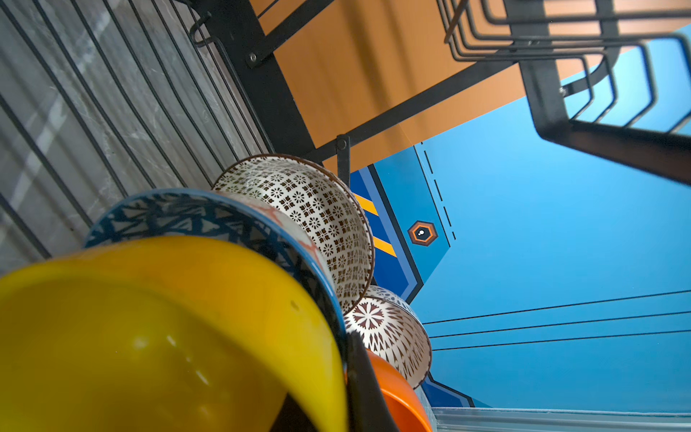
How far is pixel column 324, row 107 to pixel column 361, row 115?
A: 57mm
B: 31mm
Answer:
A: 57mm
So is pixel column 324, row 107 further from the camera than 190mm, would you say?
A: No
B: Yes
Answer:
B: Yes
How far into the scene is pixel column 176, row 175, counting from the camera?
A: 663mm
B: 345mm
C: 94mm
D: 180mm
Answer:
D: 180mm
